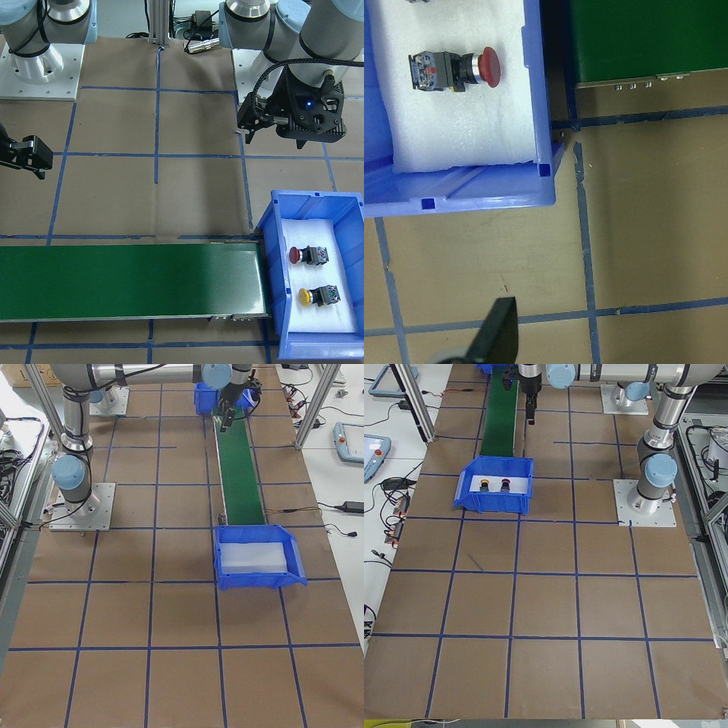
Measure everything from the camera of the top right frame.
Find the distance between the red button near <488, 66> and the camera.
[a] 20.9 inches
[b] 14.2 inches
b

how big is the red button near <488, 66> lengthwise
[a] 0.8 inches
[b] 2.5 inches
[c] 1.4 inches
c

